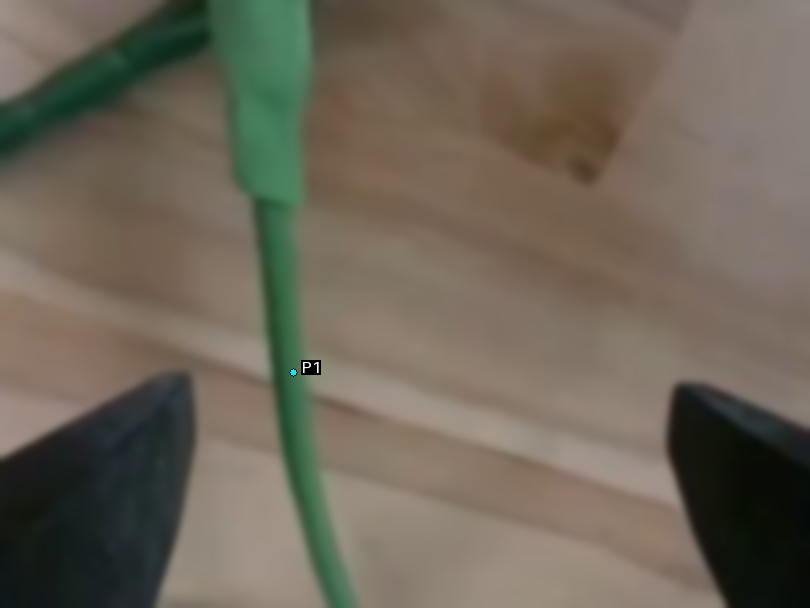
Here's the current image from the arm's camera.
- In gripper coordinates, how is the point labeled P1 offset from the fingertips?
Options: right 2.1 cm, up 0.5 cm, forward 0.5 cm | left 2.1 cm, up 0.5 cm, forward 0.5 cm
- left 2.1 cm, up 0.5 cm, forward 0.5 cm
